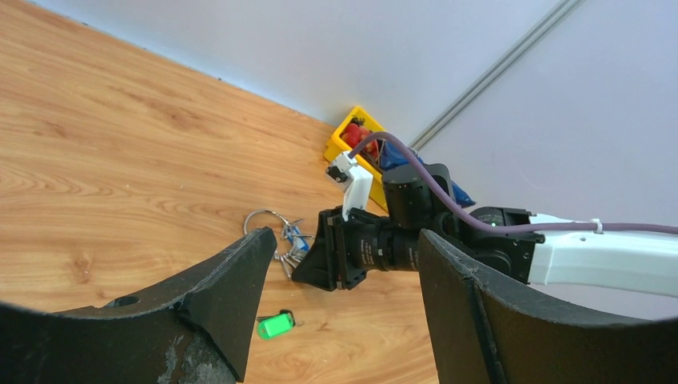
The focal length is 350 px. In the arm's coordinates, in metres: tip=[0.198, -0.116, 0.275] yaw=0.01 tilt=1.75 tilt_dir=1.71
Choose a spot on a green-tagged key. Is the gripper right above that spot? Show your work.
Green-tagged key: at (276, 326)
Spot straight below the gripper: below the image
Gap right in the image ~ 0.101 m
Gap up in the image ~ 0.121 m
Image right, in the arm's axes = (cos(yaw), sin(yaw)) = (cos(0.01), sin(0.01)) = (1.000, 0.010)
Image up, in the arm's axes = (-sin(yaw), cos(yaw)) = (-0.010, 1.000)
Move = gap right * image right + gap up * image up = 0.101 * (1.000, 0.010) + 0.121 * (-0.010, 1.000) = (0.100, 0.122) m
Target = tip + move = (0.198, -0.116) + (0.100, 0.122) = (0.298, 0.006) m
Length of the move = sqrt(0.100**2 + 0.122**2) = 0.158 m
Lined up (within 0.02 m)? 0.158 >= 0.02, so no
